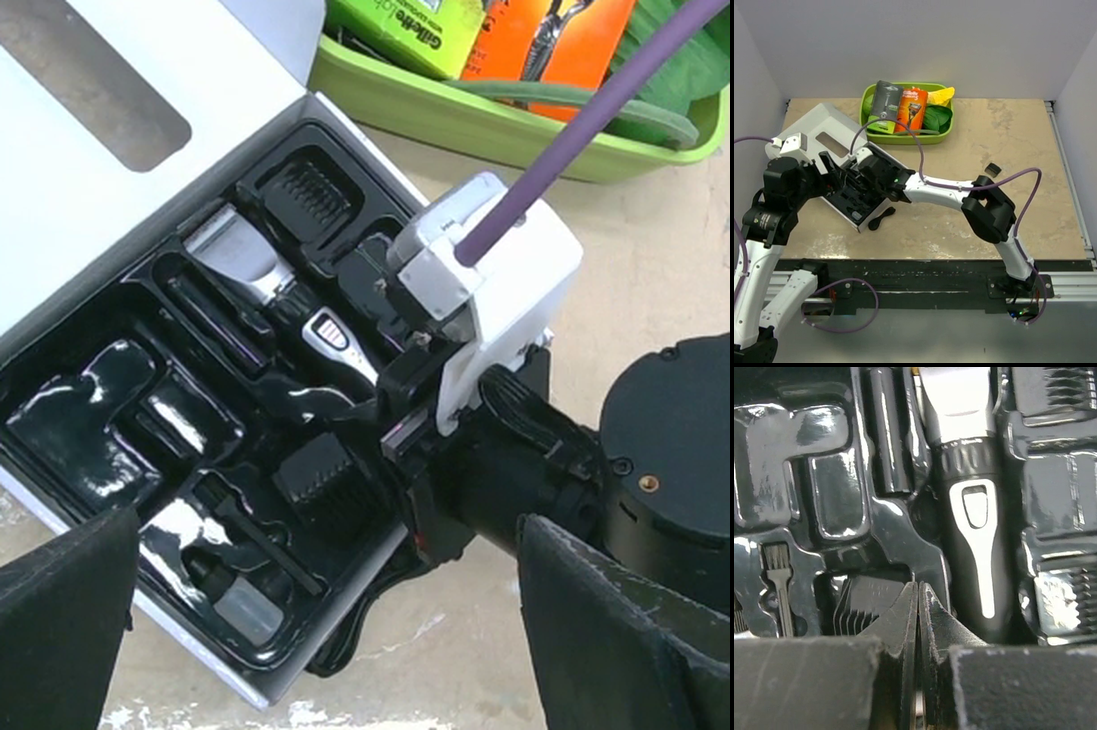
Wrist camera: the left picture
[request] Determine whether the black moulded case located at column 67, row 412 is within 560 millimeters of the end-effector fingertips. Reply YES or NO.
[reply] YES
